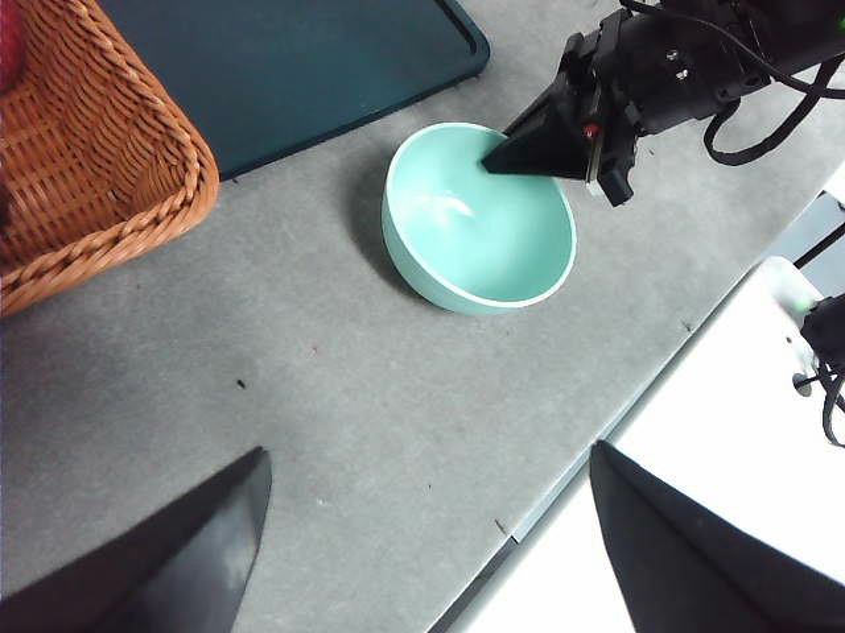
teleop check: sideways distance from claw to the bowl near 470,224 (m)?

right by 0.025 meters

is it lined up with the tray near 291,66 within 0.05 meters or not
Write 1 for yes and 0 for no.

0

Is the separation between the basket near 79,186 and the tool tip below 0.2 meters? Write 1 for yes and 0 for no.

0

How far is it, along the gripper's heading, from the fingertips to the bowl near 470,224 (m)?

around 0.293 meters

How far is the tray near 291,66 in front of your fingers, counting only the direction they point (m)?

around 0.322 meters

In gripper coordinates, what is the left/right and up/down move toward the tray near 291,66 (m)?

left by 0.093 meters, then up by 0.087 meters

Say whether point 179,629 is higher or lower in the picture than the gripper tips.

lower

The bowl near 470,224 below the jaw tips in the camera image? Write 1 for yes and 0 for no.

0

